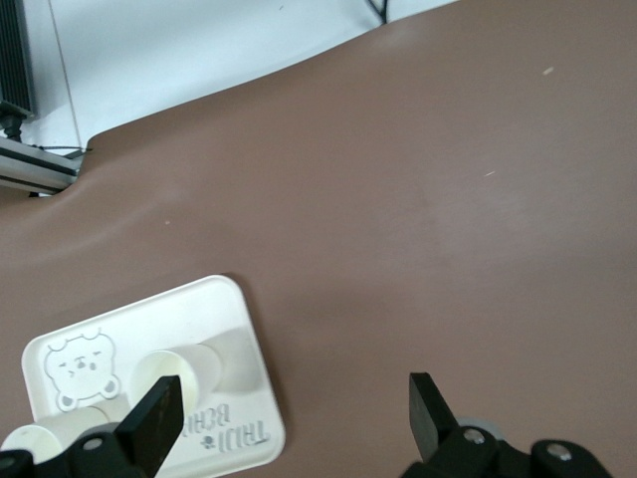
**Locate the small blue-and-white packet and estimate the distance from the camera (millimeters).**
Not in view.

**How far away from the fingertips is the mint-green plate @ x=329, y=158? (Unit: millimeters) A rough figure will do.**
Not visible.

